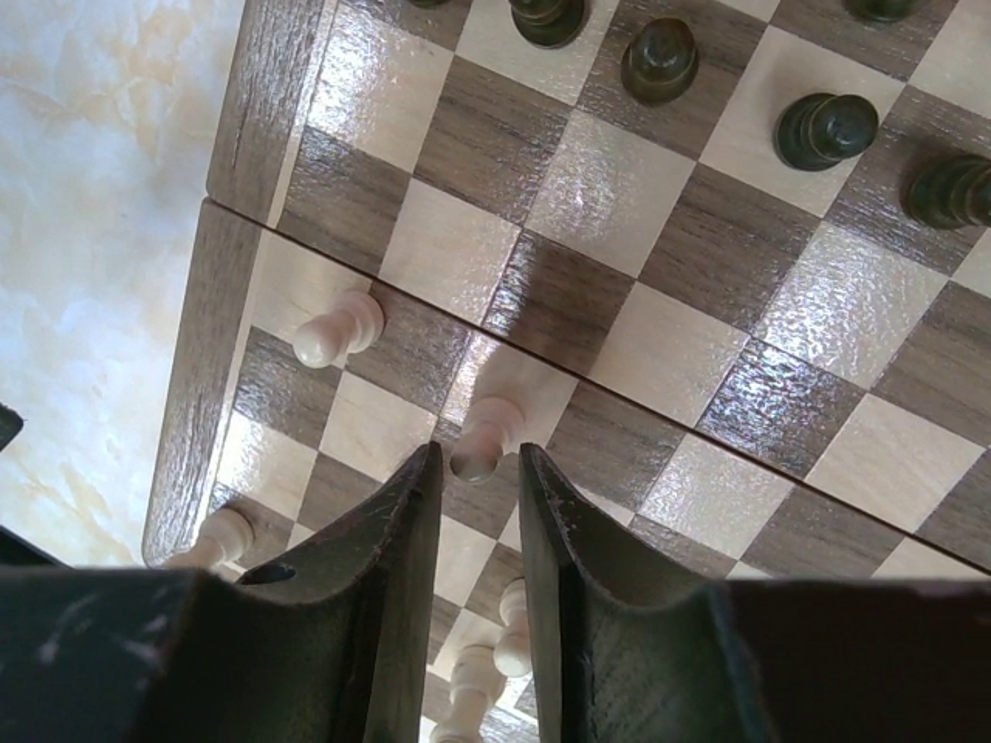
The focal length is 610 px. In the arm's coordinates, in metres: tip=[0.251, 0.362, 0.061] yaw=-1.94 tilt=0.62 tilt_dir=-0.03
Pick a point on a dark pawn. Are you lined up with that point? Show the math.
Dark pawn: pixel (824, 130)
Going straight down, the gripper lands at: (480, 458)
Offset right in the picture ~ 0.065 m
Offset up in the picture ~ 0.073 m
Picture right, in the arm's axes = (cos(yaw), sin(yaw)) = (cos(-1.94), sin(-1.94)) = (-0.361, -0.933)
Picture up, in the arm's axes = (-sin(yaw), cos(yaw)) = (0.933, -0.361)
Move = offset right * picture right + offset up * picture up = 0.065 * (-0.361, -0.933) + 0.073 * (0.933, -0.361) = (0.045, -0.087) m
Goal = tip + move = (0.251, 0.362) + (0.045, -0.087) = (0.296, 0.275) m
Distance to move = sqrt(0.045**2 + (-0.087)**2) = 0.098 m
Lined up (within 0.02 m)? 0.098 >= 0.02, so no
